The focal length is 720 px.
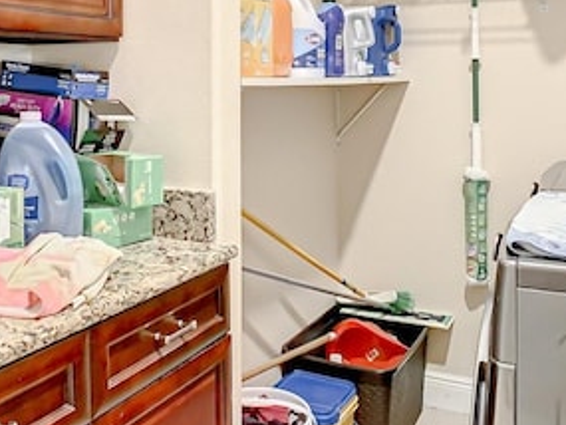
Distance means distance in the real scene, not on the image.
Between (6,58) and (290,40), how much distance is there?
0.75 m

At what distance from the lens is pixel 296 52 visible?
6.61 feet

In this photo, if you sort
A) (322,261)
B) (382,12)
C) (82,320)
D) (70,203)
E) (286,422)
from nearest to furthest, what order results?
(82,320), (70,203), (286,422), (382,12), (322,261)

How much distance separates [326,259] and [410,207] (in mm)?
379

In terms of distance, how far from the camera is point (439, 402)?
282cm

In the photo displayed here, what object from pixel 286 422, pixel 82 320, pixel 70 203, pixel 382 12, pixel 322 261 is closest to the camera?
pixel 82 320

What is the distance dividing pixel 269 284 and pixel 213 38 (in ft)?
3.60

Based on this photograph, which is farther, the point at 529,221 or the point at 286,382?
the point at 286,382

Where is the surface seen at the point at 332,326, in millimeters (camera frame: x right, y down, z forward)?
(179, 402, 2706)

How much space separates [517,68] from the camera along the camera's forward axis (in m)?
2.50

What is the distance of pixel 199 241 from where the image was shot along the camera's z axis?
1.67 meters

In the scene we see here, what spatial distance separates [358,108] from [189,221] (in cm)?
131

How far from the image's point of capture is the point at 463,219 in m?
2.69

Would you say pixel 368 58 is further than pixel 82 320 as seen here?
Yes

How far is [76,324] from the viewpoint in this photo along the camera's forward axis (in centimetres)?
119

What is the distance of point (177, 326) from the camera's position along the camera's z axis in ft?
4.84

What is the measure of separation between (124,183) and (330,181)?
1.38m

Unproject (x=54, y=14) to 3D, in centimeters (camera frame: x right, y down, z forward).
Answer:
(-48, -42, 148)

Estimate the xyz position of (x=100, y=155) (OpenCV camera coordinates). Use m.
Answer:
(-0.40, -0.13, 1.57)

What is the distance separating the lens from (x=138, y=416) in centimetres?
138

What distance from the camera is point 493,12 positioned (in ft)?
8.22

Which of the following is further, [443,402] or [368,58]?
[443,402]

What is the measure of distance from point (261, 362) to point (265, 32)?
110 cm
